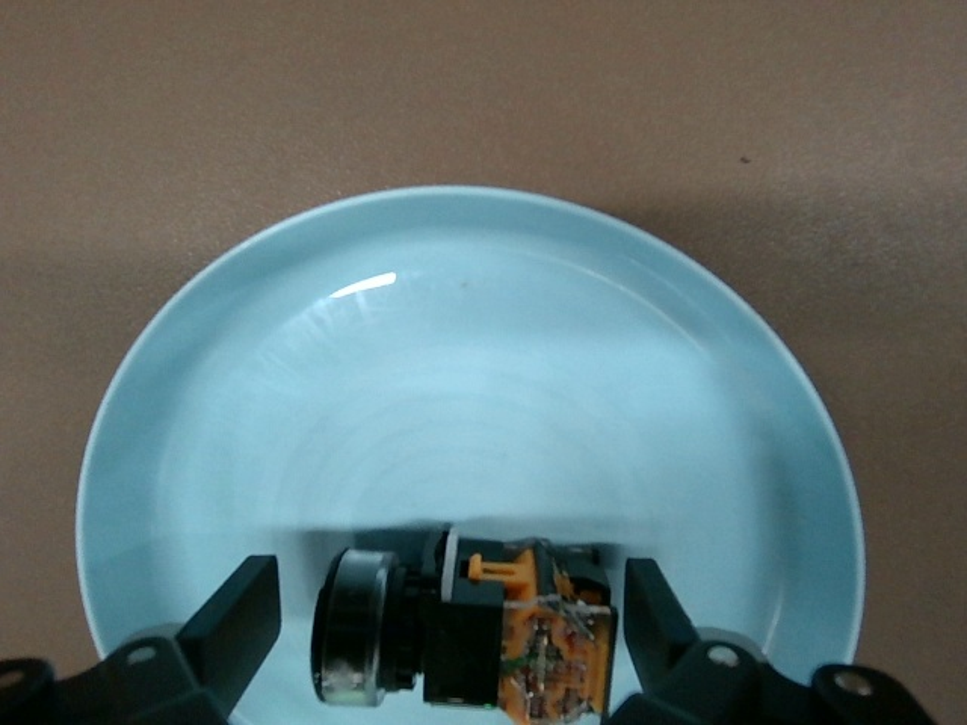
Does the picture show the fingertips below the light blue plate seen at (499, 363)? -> Yes.
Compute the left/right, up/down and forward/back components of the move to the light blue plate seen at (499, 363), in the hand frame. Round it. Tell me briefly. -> Roughly 1cm right, 7cm up and 2cm back.
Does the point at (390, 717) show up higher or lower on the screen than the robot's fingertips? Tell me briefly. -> In the 2D image, the point at (390, 717) appears lower than the robot's fingertips.
